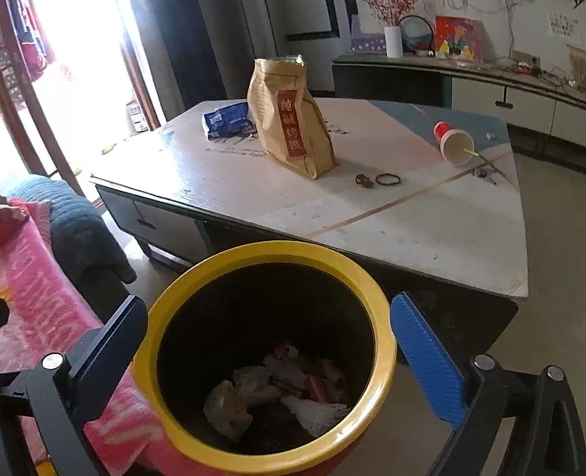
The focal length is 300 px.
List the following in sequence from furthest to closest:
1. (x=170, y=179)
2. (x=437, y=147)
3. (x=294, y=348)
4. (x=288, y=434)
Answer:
(x=170, y=179) → (x=437, y=147) → (x=294, y=348) → (x=288, y=434)

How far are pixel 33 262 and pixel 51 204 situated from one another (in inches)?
17.93

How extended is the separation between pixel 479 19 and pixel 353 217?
1.762 meters

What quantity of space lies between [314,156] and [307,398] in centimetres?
45.8

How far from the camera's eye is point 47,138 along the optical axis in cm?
121.8

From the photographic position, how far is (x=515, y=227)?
0.426 metres

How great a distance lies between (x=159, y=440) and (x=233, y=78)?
2.202 m

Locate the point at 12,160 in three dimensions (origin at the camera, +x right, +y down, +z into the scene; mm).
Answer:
(-1560, -411, 1081)

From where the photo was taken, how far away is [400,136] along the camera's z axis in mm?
711

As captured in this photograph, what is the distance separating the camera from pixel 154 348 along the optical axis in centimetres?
29.3

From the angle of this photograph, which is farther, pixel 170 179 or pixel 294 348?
pixel 170 179

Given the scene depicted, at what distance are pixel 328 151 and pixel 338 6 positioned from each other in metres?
1.725

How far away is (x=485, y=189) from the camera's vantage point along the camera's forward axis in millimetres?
509

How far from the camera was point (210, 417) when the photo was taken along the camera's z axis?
315mm

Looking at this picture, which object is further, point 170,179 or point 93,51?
point 93,51

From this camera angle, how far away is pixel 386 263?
434 millimetres

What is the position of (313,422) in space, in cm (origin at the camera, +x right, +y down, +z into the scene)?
(3.1, 23.0, 32.4)

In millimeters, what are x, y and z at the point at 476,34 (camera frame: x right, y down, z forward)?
(1159, -1189, 1244)

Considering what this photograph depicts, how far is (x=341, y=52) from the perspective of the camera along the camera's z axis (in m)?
1.847

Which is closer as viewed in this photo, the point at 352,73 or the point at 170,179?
the point at 170,179

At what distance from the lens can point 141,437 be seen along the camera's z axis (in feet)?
0.584

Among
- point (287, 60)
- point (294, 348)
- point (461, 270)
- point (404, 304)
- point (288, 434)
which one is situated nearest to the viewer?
point (404, 304)

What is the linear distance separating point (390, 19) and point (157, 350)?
200.1 centimetres
